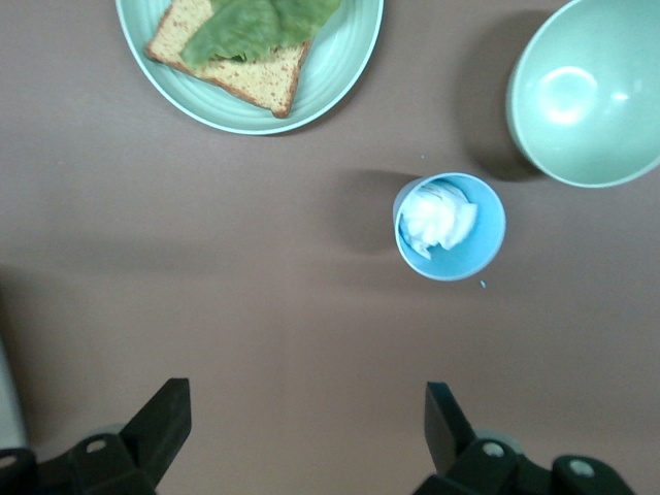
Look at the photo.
At what distance from the camera does the blue cup located at column 457, row 263 appear? No need to be exact. Reply in plain English.
I'd estimate 307mm.
Is the blue cup located at column 457, row 263 left or right of the gripper, and by how much? No need to be exact. Reply in plain English.
Roughly 105mm to the right for the blue cup located at column 457, row 263.
Using the camera on the wrist, should the hand be nudged up or down to point right at the blue cup located at column 457, row 263? Reply in plain English.
In the picture, up.
